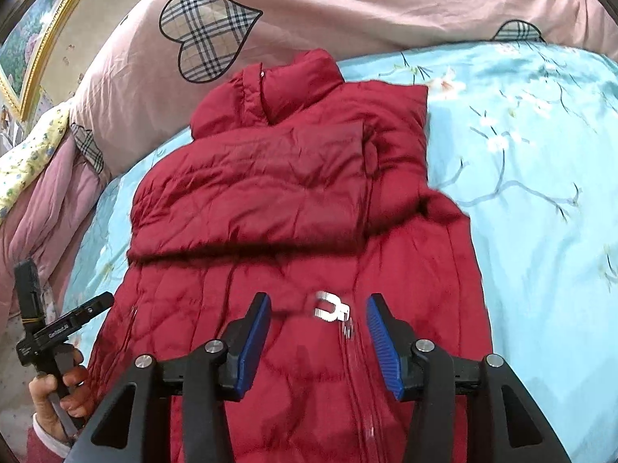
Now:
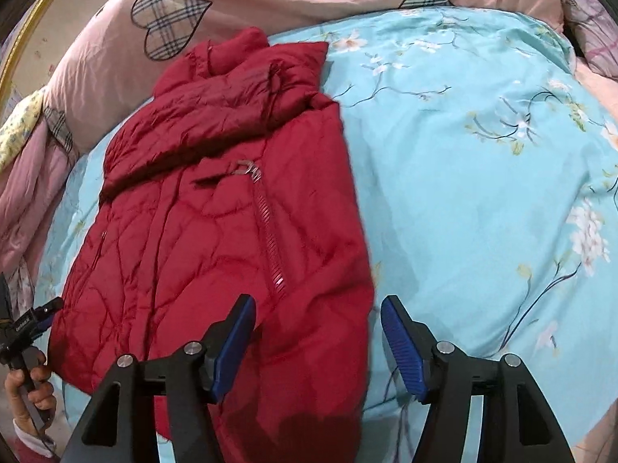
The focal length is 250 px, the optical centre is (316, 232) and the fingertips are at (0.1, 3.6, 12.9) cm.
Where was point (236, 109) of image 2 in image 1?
[312, 197]
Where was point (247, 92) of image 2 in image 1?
[329, 169]
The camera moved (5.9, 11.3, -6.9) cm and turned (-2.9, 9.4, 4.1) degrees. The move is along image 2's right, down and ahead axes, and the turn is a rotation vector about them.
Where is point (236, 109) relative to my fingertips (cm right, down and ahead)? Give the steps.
In image 1: (312, 197)
Lens distortion: too large to triangulate
Depth by eye ≈ 26.4 cm
Right of the camera ≈ -9.6 cm
Down from the camera ≈ -14.7 cm
Offset = (right, down, depth) - fingertips = (-9.6, -14.7, 26.4) - (0.1, 3.6, 12.9) = (-9.7, -18.3, 13.5) cm
Would closing now pinch that exact spot? no
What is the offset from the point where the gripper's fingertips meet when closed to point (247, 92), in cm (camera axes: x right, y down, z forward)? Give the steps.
In image 1: (329, 169)
Lens distortion: too large to triangulate
Depth by eye ≈ 26.3 cm
Right of the camera ≈ -8.4 cm
Down from the camera ≈ -17.1 cm
Offset = (right, down, depth) - fingertips = (-8.4, -17.1, 26.3) - (0.1, 3.6, 12.9) = (-8.5, -20.7, 13.4) cm
Would closing now pinch that exact spot? no
